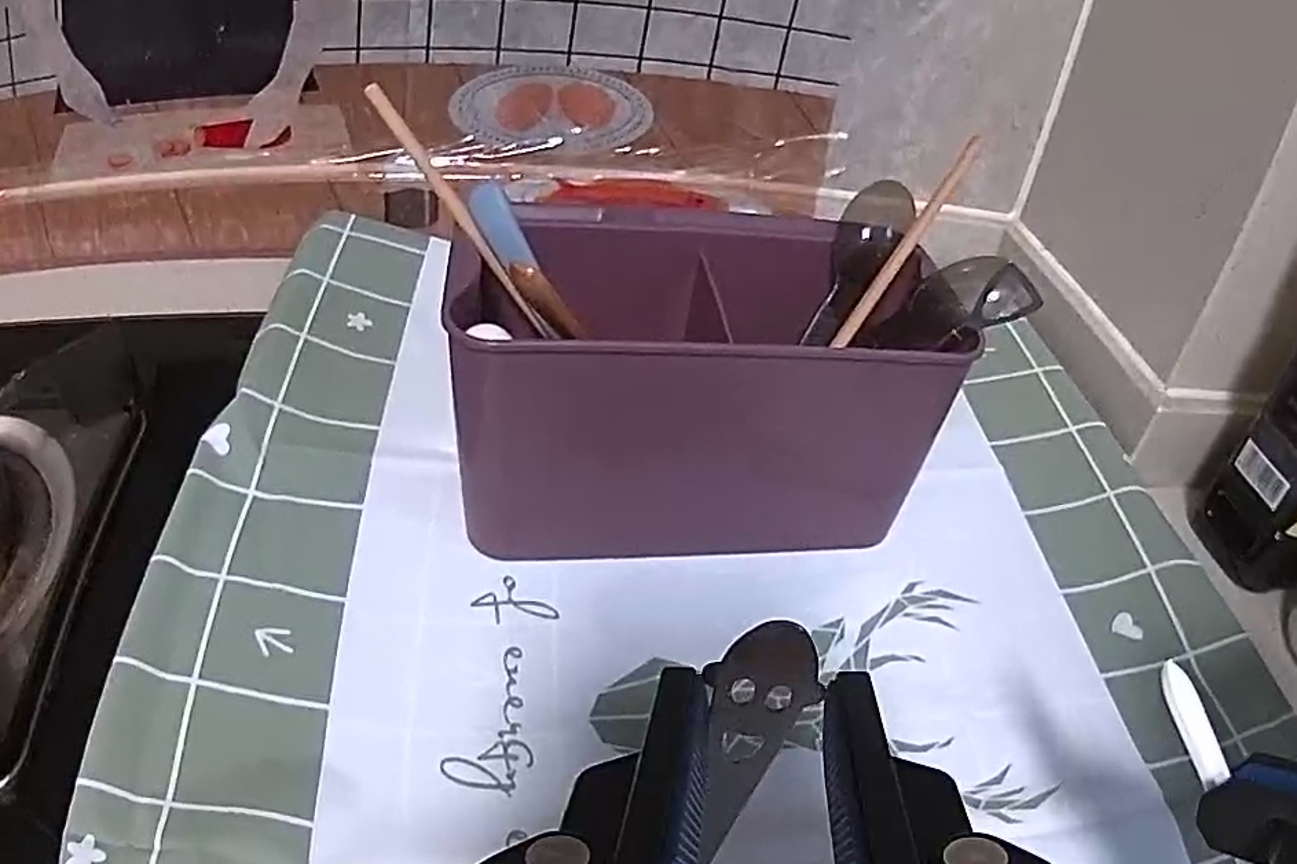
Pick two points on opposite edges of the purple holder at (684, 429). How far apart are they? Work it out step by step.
Physical size ≈ 18.1 cm
Opposite edges: (453, 385), (967, 371)
Apparent size = √((967 - 453)² + (385 - 371)²) = 514 px
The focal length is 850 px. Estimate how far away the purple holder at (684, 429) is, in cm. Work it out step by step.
Depth = focal length · physical size / apparent size = 850 · 18.1 / 514 = 29.9 cm
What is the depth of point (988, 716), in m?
0.31
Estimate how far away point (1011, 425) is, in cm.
43.9
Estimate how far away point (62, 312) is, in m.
0.37
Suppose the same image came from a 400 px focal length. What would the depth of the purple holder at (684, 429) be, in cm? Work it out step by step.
Depth = focal length · physical size / apparent size = 400 · 18.1 / 514 = 14.1 cm
